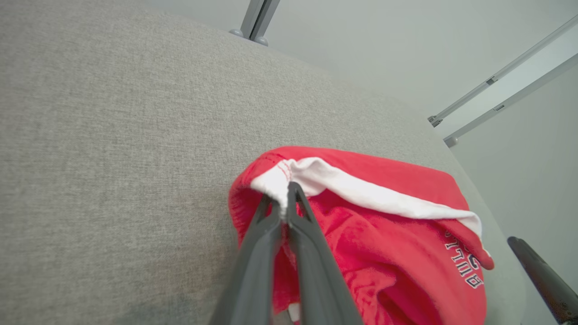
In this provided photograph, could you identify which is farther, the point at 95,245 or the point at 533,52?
the point at 533,52

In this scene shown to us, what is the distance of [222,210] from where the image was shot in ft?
0.463

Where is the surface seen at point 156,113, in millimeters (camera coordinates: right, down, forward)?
(-92, -30, 155)

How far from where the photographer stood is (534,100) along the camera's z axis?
0.770 m

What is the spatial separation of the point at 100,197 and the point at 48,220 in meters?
0.022

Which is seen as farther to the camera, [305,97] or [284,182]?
[305,97]

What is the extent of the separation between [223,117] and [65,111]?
9.8 centimetres

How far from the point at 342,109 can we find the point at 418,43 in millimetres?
592

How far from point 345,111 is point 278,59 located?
0.120 meters

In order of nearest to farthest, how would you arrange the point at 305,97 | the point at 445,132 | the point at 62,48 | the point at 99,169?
1. the point at 99,169
2. the point at 62,48
3. the point at 305,97
4. the point at 445,132

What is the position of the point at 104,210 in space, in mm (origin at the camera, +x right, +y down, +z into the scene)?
(-93, 27, 110)

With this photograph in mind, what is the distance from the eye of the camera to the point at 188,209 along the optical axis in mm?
131

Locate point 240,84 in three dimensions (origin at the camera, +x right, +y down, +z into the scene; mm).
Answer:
(-48, -73, 225)

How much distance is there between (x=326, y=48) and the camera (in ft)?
2.141

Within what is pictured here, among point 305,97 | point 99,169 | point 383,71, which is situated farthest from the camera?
point 383,71

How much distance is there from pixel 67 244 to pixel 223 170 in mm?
87

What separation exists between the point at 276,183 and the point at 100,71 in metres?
0.160

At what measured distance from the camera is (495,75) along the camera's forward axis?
2.915ft

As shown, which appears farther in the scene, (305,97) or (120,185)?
(305,97)

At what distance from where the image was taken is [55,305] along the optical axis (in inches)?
3.30

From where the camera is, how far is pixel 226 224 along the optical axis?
13.8cm

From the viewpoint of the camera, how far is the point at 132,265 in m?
0.104

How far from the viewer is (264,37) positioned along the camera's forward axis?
587 millimetres
